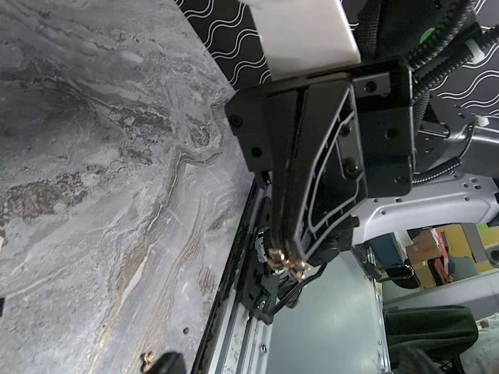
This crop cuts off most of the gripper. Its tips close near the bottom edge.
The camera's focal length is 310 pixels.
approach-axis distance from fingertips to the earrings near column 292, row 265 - 3.8 cm
